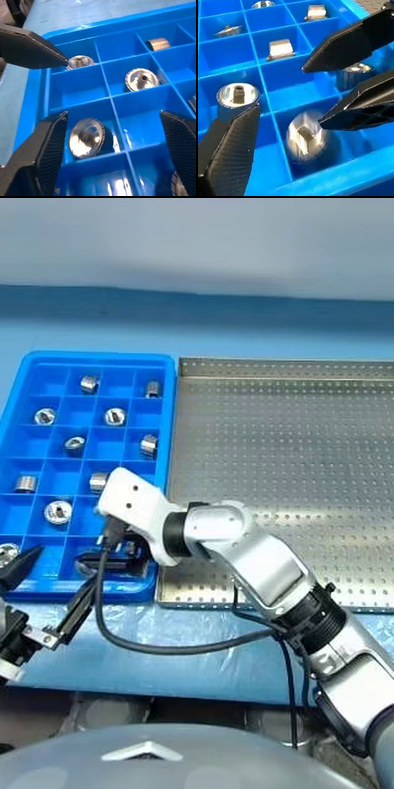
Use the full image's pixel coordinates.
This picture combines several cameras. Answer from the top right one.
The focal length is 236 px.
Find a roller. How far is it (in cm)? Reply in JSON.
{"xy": [306, 141], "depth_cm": 16.4}
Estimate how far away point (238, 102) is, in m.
0.182
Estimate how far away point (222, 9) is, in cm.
30.5
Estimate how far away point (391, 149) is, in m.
0.127
